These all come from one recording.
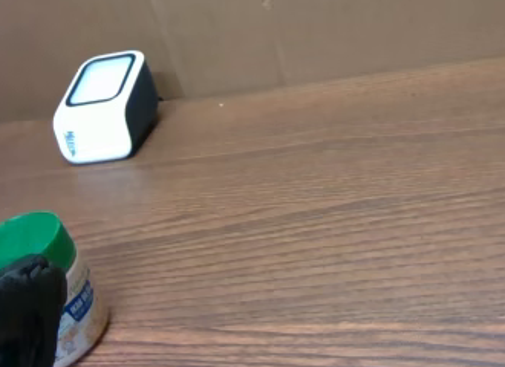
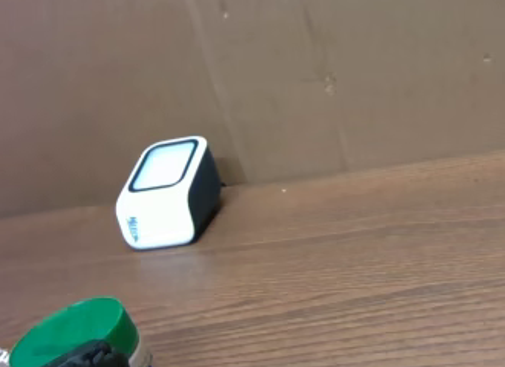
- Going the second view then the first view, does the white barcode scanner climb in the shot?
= yes
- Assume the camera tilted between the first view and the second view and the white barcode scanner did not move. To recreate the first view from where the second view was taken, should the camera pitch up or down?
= down
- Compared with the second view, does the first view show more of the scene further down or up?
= down
